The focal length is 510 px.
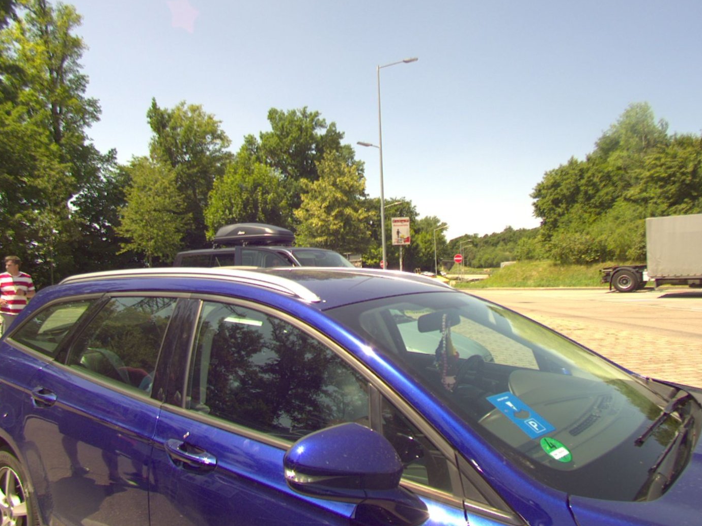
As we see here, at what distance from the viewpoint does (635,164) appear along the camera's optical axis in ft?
149

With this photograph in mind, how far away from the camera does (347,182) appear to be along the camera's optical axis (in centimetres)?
2436

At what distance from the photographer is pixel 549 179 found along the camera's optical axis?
49.8m

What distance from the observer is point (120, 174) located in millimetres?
40361

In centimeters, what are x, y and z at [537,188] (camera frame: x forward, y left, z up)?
(5133, -1794, 702)

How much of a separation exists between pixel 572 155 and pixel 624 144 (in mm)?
5684

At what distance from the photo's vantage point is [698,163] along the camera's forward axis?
36.7 m

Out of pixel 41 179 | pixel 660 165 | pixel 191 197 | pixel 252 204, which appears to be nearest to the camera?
pixel 41 179

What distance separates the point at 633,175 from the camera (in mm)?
41396

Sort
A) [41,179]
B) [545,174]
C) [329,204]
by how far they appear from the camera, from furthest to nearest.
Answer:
[545,174], [41,179], [329,204]

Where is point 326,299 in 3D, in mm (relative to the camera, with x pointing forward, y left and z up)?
(2473, 127, -176)

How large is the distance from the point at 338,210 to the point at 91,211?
72.4ft

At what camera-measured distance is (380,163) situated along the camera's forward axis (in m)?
27.5

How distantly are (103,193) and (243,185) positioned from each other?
11878 mm

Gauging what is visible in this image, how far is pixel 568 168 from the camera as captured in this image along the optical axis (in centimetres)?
5018

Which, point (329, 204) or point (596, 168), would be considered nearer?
point (329, 204)

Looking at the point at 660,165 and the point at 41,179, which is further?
the point at 660,165

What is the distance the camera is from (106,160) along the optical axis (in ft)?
135

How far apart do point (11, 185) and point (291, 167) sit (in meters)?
52.5

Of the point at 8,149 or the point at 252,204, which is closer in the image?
the point at 8,149

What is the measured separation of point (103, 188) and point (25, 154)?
1139 cm

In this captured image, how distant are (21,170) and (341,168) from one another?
1729cm

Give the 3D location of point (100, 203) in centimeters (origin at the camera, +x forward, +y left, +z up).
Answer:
(3814, 1965, 454)
